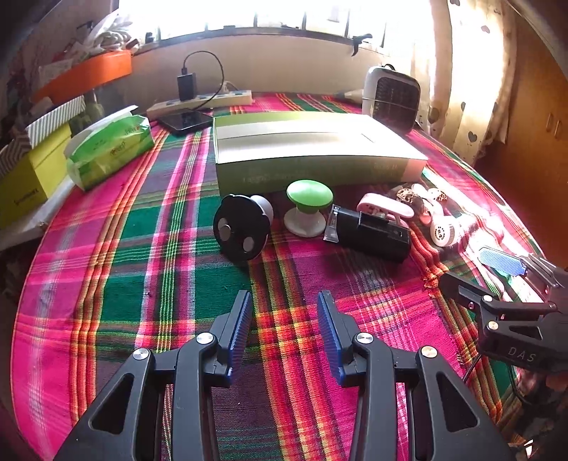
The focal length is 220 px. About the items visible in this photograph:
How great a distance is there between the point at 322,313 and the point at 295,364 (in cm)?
3.3

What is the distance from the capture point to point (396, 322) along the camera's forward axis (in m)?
0.120

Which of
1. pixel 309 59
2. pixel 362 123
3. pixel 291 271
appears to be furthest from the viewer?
pixel 309 59

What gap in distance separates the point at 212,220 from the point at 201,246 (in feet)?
0.093

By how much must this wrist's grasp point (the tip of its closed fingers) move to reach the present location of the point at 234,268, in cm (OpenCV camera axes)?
(-3.3, -1.7, 1.2)

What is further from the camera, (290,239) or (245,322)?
(290,239)

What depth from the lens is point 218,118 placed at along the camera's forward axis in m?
0.250

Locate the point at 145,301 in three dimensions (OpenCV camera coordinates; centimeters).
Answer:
(-9.2, 4.0, 12.0)

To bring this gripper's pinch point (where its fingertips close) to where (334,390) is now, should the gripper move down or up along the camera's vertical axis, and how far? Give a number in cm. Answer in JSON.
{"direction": "down", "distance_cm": 4.4}

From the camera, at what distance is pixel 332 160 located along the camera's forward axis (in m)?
0.184

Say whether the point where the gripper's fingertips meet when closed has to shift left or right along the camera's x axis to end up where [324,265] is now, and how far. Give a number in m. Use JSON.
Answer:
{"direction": "right", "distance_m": 0.028}

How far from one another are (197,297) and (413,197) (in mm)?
192

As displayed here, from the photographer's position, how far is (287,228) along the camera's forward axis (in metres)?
0.168

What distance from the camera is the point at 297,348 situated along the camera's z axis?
0.109 m

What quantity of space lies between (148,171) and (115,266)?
141 mm

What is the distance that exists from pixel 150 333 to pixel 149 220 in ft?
0.346

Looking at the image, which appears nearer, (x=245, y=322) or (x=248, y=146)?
(x=245, y=322)

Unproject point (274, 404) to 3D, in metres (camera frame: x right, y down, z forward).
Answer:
(-0.005, 0.083, 0.088)

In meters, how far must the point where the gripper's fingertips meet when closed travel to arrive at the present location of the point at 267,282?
0.015

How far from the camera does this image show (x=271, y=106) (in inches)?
16.42

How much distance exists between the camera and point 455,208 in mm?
213

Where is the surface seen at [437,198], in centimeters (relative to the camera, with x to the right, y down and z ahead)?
(16.2, -4.5, 18.6)

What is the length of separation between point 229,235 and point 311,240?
0.199 feet

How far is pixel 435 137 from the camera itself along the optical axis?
1.501 feet

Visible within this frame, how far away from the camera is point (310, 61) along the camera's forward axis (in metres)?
0.483

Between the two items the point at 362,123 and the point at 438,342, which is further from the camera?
the point at 362,123

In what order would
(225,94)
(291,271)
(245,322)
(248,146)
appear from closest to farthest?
(245,322) < (291,271) < (248,146) < (225,94)
